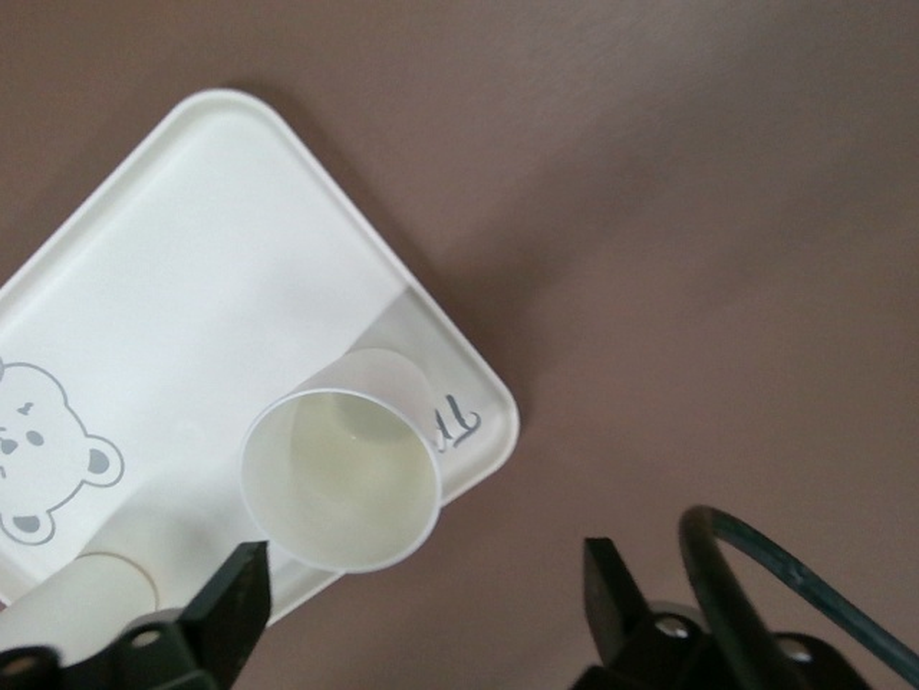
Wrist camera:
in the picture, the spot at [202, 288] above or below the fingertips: above
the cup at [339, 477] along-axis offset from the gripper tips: 9.4 cm
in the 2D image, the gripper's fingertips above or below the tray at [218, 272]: below
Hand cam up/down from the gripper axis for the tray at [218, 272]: up
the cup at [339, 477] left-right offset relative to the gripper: left: 4.5 cm
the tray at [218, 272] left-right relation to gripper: left
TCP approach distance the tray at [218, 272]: 11.2 cm
